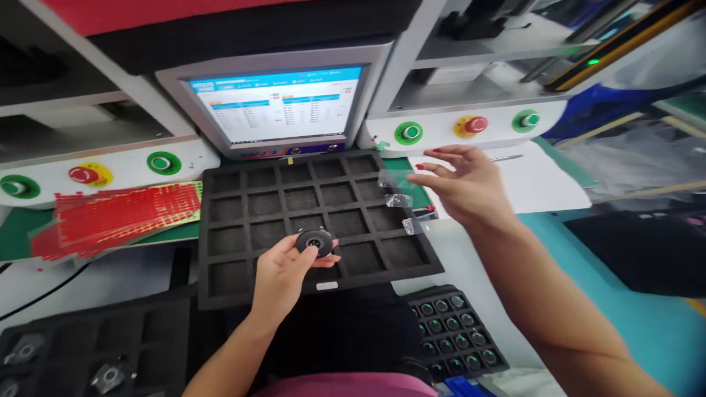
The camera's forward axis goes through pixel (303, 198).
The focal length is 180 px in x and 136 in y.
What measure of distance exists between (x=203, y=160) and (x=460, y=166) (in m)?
0.419

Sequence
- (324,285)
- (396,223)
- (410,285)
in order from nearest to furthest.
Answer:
(324,285), (396,223), (410,285)

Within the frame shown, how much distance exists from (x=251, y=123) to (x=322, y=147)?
15.4 cm

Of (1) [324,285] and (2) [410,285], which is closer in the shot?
(1) [324,285]

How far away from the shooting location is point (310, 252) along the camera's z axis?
19.5 cm

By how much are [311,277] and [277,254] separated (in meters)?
0.122

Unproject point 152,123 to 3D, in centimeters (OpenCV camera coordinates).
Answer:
(-28.2, -18.6, 32.8)

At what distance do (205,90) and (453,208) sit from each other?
36.2cm

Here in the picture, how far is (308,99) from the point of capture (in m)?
0.261

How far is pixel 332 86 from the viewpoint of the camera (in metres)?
0.245

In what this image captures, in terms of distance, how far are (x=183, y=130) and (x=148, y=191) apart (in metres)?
0.167

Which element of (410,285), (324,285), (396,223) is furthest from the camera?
(410,285)

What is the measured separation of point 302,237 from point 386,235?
0.496 ft

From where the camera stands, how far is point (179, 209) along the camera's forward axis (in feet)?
1.083

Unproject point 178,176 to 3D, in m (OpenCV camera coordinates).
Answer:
(-0.245, -0.058, 0.347)

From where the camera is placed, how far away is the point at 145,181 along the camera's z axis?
13.19 inches

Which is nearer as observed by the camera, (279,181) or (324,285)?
(324,285)

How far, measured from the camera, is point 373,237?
0.914 feet

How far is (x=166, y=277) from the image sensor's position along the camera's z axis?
2.463ft

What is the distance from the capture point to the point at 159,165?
32.5 centimetres

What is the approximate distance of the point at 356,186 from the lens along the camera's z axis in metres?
0.322

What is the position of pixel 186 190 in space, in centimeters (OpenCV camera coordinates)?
(-22.9, -2.1, 34.5)
